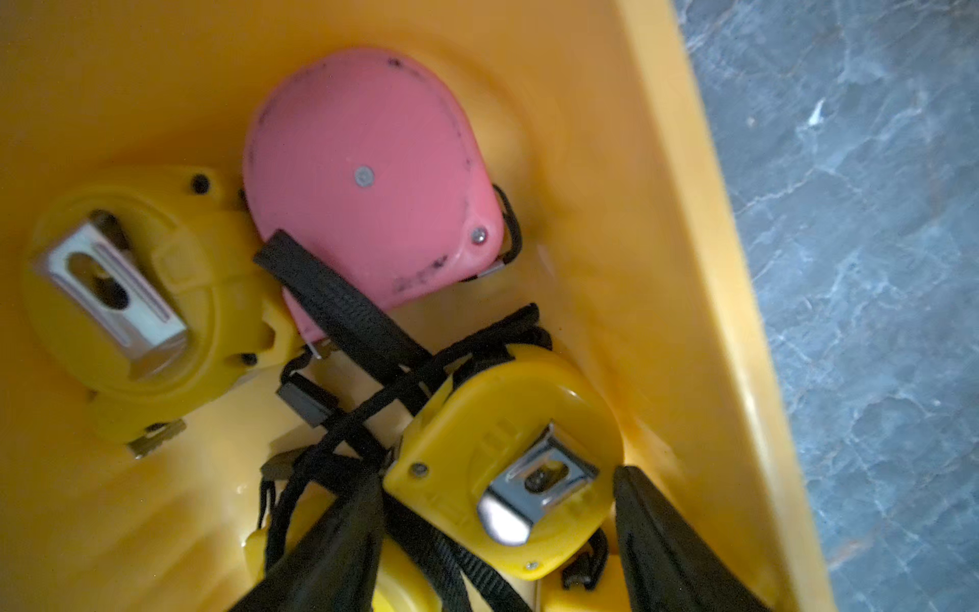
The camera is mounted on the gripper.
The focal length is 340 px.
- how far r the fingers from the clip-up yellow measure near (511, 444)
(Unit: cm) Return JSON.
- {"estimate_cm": 2.2}
